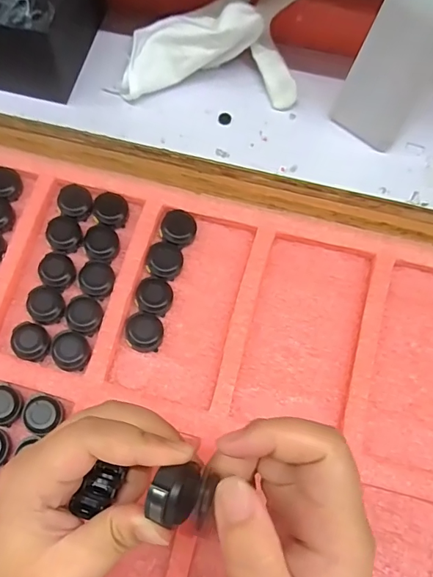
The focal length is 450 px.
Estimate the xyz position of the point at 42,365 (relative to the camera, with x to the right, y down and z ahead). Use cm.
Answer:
(-13.3, 5.8, 32.6)

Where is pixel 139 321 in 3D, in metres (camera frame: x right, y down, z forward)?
(-0.060, 0.026, 0.343)

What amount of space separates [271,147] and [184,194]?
2.99 inches

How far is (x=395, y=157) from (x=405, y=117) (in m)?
0.032

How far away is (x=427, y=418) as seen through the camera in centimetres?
34.7

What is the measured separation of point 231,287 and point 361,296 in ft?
0.337

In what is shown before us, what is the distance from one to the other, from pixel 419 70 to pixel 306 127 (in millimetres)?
83

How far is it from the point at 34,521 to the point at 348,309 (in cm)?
28.7

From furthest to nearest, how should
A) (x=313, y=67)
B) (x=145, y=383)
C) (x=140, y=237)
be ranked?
(x=313, y=67), (x=140, y=237), (x=145, y=383)

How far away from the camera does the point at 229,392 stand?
33.1 centimetres

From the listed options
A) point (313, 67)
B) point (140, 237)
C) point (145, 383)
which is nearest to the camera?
point (145, 383)

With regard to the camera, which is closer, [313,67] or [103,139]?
[103,139]

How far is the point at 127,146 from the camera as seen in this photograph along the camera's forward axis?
14.43 inches

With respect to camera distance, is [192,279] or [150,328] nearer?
[150,328]

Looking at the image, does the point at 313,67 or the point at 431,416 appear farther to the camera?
the point at 313,67

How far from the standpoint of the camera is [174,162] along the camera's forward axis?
1.208 ft

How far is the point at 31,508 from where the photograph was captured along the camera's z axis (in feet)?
0.549

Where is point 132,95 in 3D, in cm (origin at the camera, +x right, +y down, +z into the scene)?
(-6.7, -14.6, 36.7)

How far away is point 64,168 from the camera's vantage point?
396mm

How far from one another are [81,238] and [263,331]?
0.167 metres

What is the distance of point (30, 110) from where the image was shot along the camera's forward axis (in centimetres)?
36.5

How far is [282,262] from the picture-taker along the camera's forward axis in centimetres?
38.7

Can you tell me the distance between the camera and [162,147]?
0.363 metres
